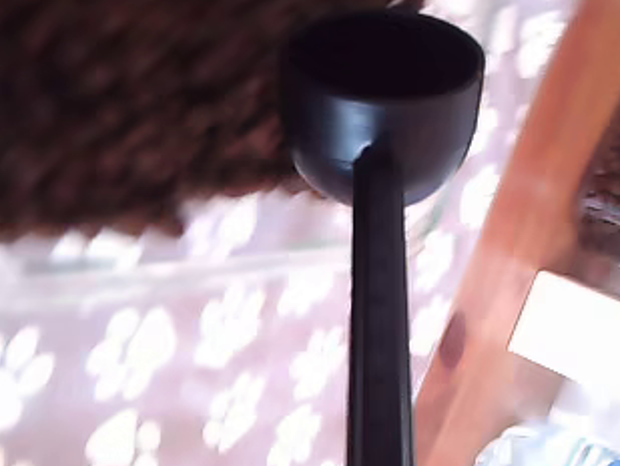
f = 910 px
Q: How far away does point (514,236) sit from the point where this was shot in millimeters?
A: The camera is 493 mm from point (514,236).
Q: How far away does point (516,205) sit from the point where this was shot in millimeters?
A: The camera is 481 mm from point (516,205).
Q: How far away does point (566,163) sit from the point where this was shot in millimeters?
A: The camera is 513 mm from point (566,163).
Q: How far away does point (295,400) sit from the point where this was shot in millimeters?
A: The camera is 372 mm from point (295,400).
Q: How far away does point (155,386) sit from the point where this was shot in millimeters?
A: The camera is 302 mm from point (155,386).
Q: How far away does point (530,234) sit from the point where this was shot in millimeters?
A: The camera is 510 mm from point (530,234).
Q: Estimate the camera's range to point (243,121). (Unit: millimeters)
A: About 239 mm.
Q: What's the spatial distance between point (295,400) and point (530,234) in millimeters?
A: Just about 202 mm.
